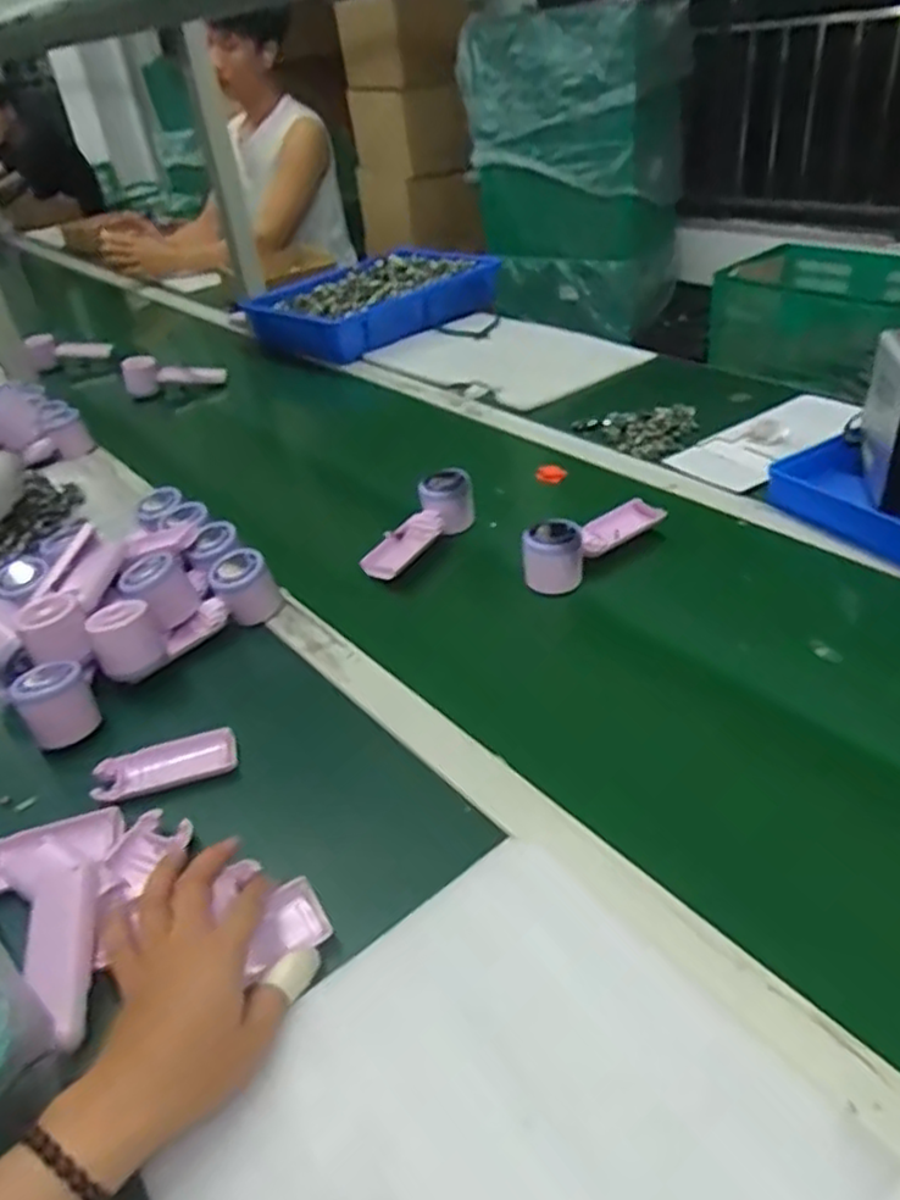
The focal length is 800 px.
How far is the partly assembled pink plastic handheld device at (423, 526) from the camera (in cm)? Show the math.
Edge pixels: (359, 563), (473, 486)
Actual size ≈ 14.5 cm
Apparent size = √((473 − 359)² + (563 − 486)²) = 138 px
Distance = focal length × actual size ÷ apparent size = 800 × 14.5 ÷ 138 = 84.1 cm
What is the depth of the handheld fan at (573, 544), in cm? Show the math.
Edge pixels: (521, 555), (666, 517)
Actual size ≈ 14.8 cm
Apparent size = √((666 − 521)² + (555 − 517)²) = 150 px
Distance = focal length × actual size ÷ apparent size = 800 × 14.8 ÷ 150 = 78.9 cm
